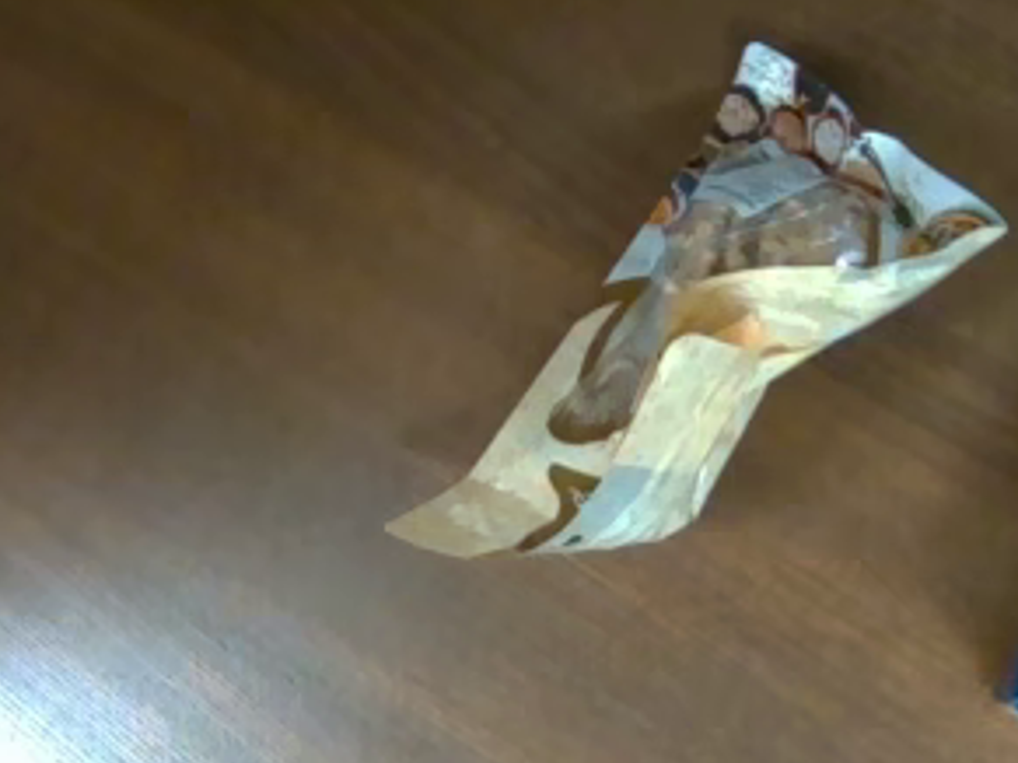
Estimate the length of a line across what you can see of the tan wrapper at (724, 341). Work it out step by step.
Real size ≈ 16.6 cm
Edge pixels: (570, 548), (880, 133)
Apparent size = √((880 - 570)² + (548 - 133)²) = 518 px
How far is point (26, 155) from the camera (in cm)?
47.3
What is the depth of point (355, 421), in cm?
43.9
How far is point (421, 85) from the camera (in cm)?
44.8
